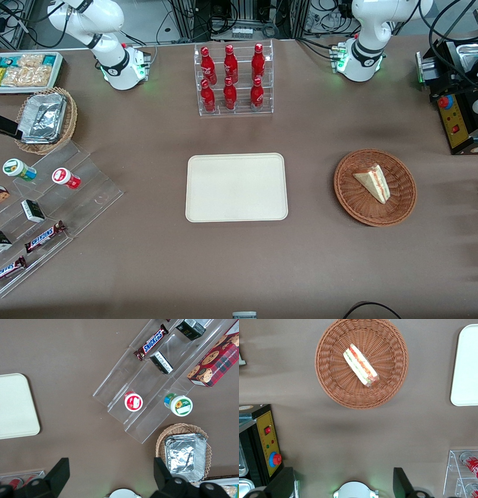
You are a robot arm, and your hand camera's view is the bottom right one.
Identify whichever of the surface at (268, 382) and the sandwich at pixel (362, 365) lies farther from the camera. The surface at (268, 382) lies farther out.
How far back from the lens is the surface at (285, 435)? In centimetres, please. 67.9 centimetres, roughly.
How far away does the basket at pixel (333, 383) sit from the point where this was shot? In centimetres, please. It's roughly 59.9 centimetres from the lens.
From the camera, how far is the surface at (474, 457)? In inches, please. Roughly 25.4 inches from the viewpoint.
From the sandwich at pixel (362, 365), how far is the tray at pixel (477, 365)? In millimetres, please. Roughly 400 millimetres in a straight line.
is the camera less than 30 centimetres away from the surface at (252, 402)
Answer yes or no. No.
